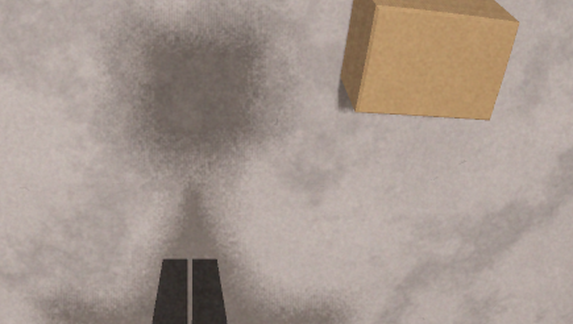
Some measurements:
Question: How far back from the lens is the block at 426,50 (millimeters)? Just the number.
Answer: 170

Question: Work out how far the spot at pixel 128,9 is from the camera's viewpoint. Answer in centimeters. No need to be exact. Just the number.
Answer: 18

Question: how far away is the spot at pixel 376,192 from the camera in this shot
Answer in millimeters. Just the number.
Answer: 235

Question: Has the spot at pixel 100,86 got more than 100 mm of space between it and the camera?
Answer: yes

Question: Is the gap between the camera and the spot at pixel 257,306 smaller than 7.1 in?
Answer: no

